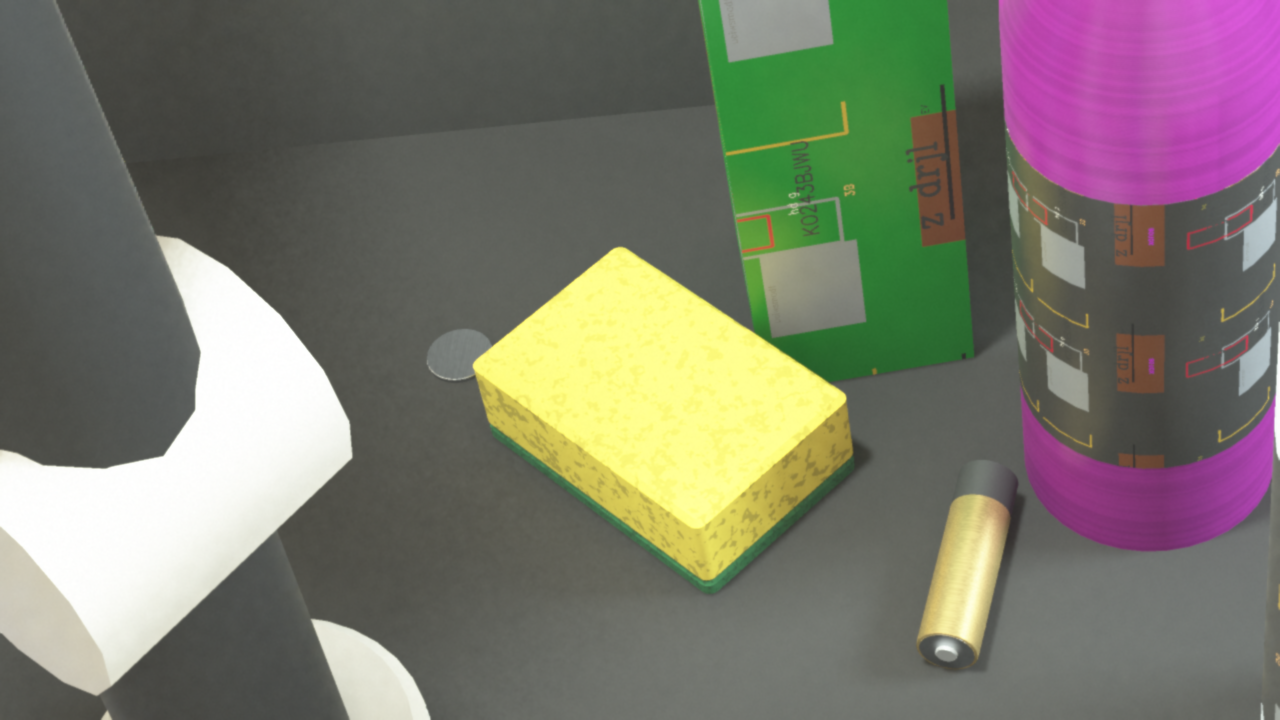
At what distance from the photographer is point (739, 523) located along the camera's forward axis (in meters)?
0.847

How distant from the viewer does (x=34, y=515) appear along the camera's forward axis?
65.1 cm

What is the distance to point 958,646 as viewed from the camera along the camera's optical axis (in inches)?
32.23

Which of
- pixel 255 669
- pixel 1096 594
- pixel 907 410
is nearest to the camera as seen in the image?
pixel 255 669

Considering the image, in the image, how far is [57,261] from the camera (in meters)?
0.616

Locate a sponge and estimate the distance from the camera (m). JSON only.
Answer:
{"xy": [666, 418], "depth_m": 0.860}

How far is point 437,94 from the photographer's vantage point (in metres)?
0.995

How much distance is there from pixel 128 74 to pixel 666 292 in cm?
22.3

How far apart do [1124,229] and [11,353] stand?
0.292 metres

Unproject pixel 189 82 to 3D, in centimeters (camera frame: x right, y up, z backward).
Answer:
(-15.8, 9.7, -99.0)

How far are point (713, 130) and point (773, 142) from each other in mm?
167

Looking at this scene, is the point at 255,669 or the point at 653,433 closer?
the point at 255,669

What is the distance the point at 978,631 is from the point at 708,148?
0.235 m

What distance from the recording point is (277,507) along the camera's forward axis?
2.281 ft

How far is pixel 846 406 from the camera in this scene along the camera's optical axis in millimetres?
860

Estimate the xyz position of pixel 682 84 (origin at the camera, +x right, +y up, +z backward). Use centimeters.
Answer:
(1.5, 9.6, -99.1)

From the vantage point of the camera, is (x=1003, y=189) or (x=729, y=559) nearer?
(x=729, y=559)

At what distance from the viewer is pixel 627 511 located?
86.4 centimetres
